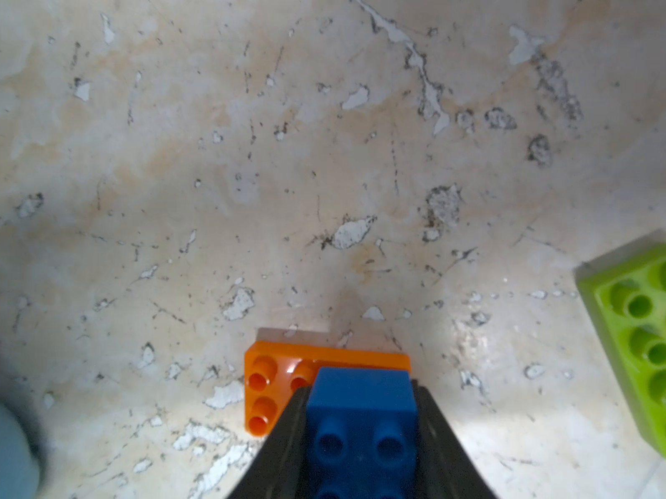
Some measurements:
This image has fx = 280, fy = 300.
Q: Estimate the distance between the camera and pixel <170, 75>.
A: 11.1 centimetres, roughly.
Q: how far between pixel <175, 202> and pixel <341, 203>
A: Roughly 6.8 centimetres.
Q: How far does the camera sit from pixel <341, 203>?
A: Roughly 10.6 centimetres.
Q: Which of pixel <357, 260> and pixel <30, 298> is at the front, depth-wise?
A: Pixel <357, 260>, by the look of it.
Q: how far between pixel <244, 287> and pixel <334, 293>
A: I get 3.7 centimetres.
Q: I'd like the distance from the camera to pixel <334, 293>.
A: Looks like 11.1 centimetres.
